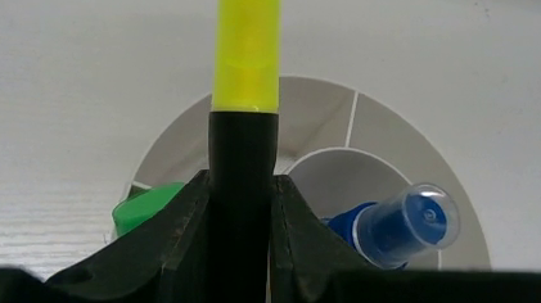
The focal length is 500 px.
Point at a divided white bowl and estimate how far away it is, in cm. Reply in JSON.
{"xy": [176, 147], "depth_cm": 19.6}
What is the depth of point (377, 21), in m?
0.38
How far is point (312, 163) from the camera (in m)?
0.17
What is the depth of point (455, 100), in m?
0.37
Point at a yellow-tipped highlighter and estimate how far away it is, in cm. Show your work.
Position in the image: (246, 60)
Endpoints: (209, 198), (270, 201)
Apparent size = √((270 - 209)² + (201 - 198)²) = 61 px
Physical size ≈ 1.4 cm
Depth = focal length · physical size / apparent size = 500 · 1.4 / 61 = 11.5 cm
